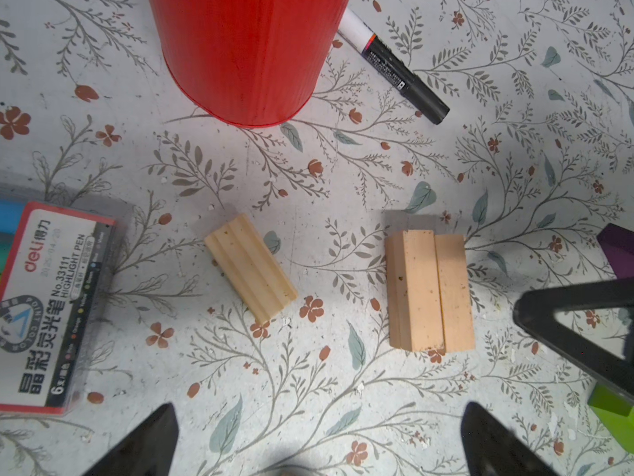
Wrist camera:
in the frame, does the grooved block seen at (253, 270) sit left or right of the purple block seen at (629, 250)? left
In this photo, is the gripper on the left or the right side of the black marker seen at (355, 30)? left
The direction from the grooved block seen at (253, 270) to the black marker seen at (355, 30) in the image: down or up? up
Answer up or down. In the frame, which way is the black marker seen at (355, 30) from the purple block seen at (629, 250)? up
